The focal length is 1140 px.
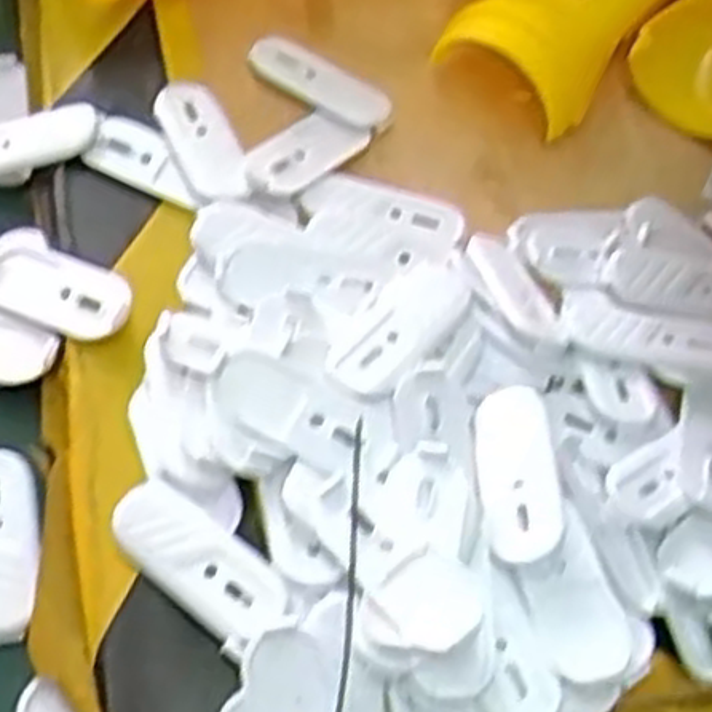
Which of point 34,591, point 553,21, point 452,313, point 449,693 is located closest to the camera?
point 449,693

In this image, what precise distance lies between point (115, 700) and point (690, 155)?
23.5 centimetres

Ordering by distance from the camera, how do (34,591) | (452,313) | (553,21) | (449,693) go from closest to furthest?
1. (449,693)
2. (34,591)
3. (452,313)
4. (553,21)

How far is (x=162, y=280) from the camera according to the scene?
0.32 m

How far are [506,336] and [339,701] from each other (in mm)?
106

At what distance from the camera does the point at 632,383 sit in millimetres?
303

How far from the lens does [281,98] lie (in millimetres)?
356

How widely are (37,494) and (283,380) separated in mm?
70

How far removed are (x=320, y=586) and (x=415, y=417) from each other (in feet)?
0.16

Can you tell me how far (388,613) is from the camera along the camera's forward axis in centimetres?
25.2

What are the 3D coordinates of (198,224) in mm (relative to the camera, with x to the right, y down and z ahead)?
(-44, -37, 321)

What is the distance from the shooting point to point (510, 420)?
0.28 m

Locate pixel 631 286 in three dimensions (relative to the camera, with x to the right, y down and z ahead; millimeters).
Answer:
(77, -19, 320)

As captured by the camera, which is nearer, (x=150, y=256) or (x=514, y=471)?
(x=514, y=471)

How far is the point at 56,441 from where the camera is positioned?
0.29m

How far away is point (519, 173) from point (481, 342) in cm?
7.6

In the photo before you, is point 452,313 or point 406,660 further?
point 452,313

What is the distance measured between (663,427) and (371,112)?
0.14m

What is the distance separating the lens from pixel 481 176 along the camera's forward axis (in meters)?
0.35

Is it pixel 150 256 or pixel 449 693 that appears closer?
pixel 449 693

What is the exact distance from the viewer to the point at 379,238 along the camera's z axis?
1.075ft

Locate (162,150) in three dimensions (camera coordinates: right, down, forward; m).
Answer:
(-0.057, -0.060, 0.339)

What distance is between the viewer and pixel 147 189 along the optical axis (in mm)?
335
